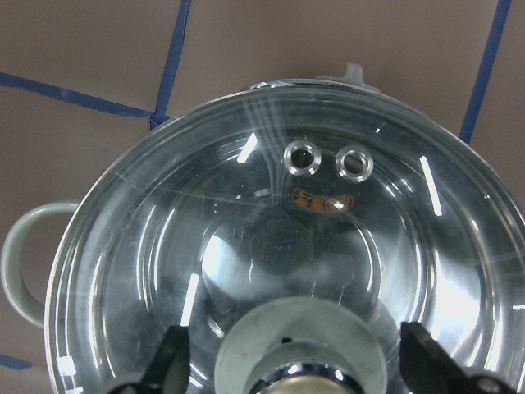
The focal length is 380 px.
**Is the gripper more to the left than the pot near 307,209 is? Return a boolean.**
True

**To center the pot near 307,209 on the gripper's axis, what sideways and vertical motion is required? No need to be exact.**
Move 2 cm right and 4 cm up.

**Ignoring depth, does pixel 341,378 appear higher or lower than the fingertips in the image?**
Pixel 341,378 is lower in the image.

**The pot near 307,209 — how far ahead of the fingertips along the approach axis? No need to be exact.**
Estimated 12 cm.

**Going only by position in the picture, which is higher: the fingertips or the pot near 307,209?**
In the picture, the pot near 307,209 appears higher than the fingertips.

